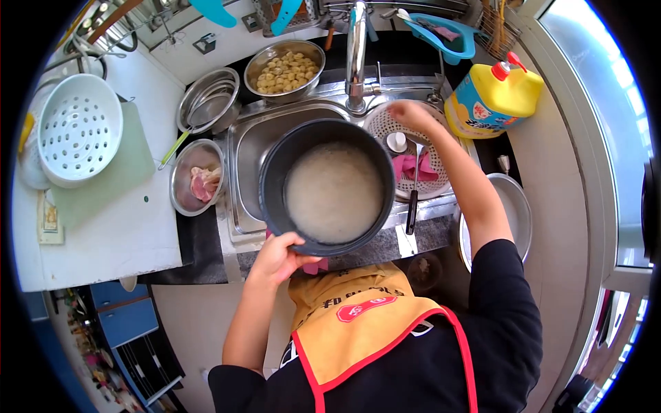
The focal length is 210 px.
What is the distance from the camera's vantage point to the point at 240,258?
53.4 centimetres

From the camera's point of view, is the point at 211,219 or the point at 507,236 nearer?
the point at 507,236

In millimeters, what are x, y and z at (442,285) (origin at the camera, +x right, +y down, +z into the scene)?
(644, 459, 1114)

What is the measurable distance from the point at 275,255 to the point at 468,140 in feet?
2.10

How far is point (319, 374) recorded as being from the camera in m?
0.17

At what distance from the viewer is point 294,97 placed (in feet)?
1.76

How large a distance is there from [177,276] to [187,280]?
4.9 cm

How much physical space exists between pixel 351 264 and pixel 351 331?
1.004 ft

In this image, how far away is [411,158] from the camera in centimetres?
60.8

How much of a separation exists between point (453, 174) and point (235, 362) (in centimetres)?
49.1

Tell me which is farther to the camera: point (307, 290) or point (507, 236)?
point (307, 290)

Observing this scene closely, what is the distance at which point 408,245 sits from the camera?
520 mm

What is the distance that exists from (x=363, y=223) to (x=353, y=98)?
34.6cm

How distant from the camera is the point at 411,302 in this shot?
235 millimetres

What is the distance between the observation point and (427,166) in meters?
0.60

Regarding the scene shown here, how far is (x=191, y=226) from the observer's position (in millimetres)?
536

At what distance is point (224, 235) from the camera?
1.770ft

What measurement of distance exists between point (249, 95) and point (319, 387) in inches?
32.63

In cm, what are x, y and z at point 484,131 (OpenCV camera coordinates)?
(41.2, -21.6, 45.3)

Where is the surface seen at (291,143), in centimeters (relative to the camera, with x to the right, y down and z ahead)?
(-9.7, -14.3, 43.7)
